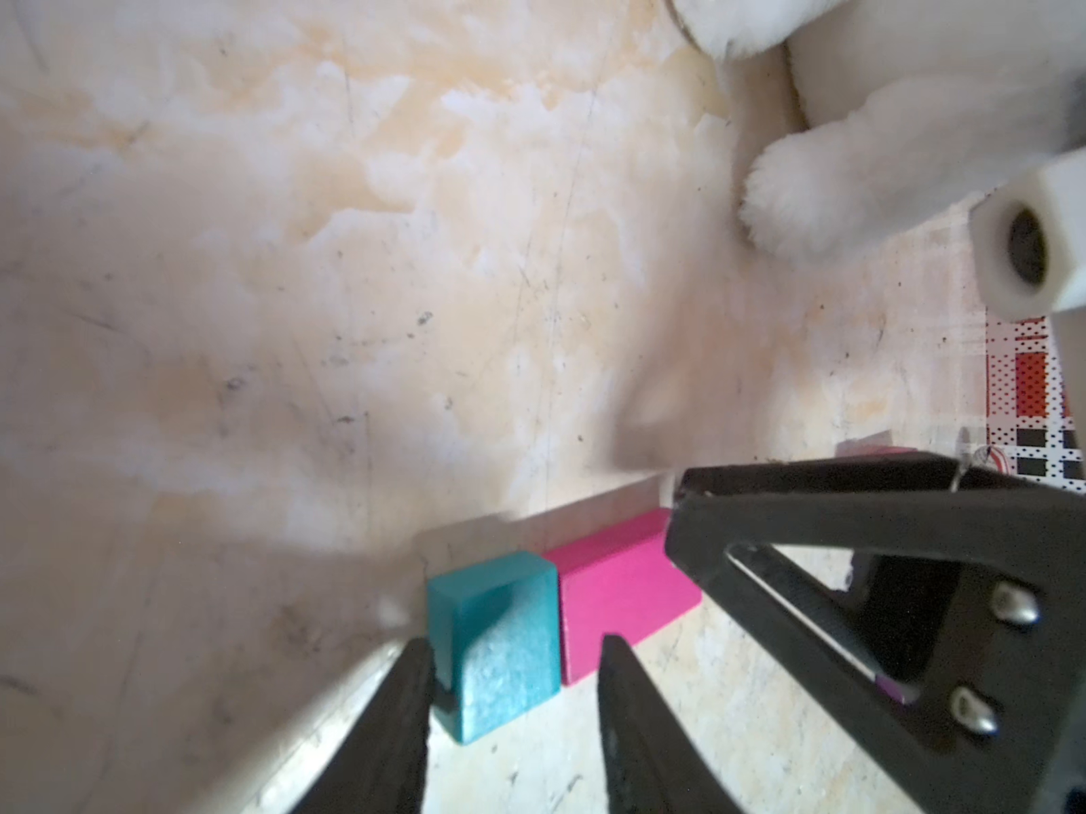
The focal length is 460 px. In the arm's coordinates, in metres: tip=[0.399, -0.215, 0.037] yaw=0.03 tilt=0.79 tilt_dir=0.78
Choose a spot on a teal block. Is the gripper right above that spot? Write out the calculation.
Teal block: at (492, 635)
Going straight down, the gripper lands at: (489, 646)
Offset right in the picture ≈ 0.001 m
Offset up in the picture ≈ 0.003 m
Picture right, in the arm's axes = (cos(yaw), sin(yaw)) = (cos(0.03), sin(0.03)) = (1.000, 0.030)
Picture up, in the arm's axes = (-sin(yaw), cos(yaw)) = (-0.030, 1.000)
Move = offset right · picture right + offset up · picture up = 0.001 · (1.000, 0.030) + 0.003 · (-0.030, 1.000) = (0.001, 0.003) m
New position = tip + move = (0.399, -0.215) + (0.001, 0.003) = (0.400, -0.212) m
Distance to move = √(0.001² + 0.003²) = 0.003 m
Lined up (within 0.02 m)? 0.003 < 0.02, so yes
